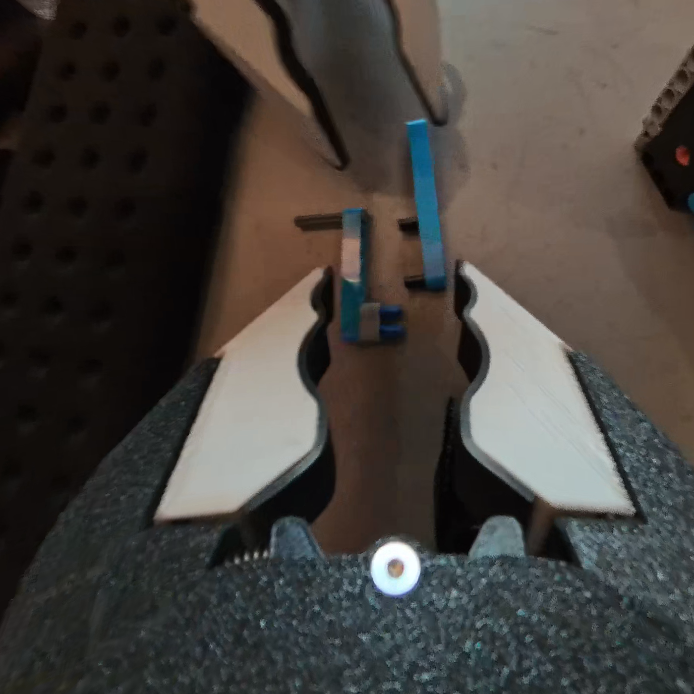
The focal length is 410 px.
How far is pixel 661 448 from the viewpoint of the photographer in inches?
2.60

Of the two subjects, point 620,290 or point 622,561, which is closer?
point 622,561

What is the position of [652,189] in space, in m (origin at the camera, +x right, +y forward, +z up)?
(0.117, 0.135, 0.060)

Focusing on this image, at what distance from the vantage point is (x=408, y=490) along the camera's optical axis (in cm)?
15.5

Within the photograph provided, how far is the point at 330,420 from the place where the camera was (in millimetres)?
166

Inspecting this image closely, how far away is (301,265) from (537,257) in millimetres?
97

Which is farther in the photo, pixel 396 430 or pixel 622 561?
pixel 396 430

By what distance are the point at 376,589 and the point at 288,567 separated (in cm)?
1.1

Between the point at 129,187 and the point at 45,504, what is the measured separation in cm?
12.7

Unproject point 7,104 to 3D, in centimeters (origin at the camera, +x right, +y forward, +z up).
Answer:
(-21.1, 27.6, 15.5)

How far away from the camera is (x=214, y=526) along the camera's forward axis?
6.6 cm

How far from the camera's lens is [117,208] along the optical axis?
180 mm

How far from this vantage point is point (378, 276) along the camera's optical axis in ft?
0.54

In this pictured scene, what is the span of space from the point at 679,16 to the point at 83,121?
0.26 meters

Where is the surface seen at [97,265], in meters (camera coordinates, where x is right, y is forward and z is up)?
(-0.100, 0.180, 0.035)

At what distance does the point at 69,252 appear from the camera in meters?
0.18

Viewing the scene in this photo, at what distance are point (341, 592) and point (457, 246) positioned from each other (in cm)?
13.3

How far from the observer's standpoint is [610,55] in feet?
0.47

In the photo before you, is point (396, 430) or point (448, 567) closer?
point (448, 567)

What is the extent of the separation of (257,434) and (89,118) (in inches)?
7.34

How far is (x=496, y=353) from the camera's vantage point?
89 mm
